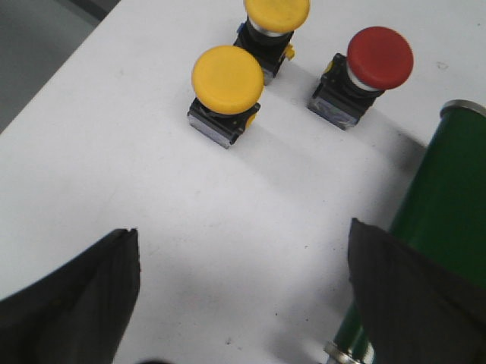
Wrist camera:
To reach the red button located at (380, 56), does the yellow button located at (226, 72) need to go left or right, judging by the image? right
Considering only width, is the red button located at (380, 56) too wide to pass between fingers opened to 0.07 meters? nope
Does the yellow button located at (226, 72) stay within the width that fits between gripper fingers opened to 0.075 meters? yep
